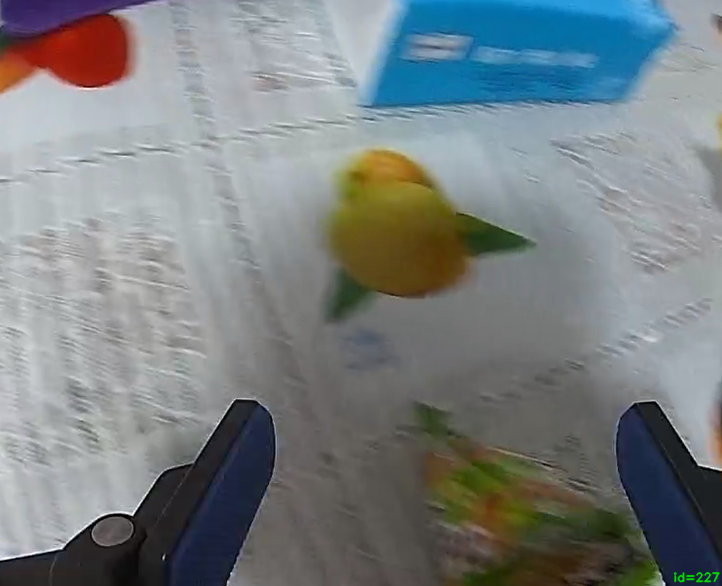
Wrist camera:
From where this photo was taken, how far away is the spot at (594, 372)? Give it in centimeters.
20.1 cm
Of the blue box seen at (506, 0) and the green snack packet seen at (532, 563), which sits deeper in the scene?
the blue box
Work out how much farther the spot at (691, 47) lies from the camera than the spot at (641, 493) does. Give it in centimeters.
25.5 cm
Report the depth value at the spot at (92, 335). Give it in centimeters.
16.5 cm
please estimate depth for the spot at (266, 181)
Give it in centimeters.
20.6 cm
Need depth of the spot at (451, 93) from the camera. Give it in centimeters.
24.1 cm
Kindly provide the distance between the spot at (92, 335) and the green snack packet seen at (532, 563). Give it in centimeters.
14.7 cm
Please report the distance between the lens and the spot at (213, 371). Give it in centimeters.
16.9 cm
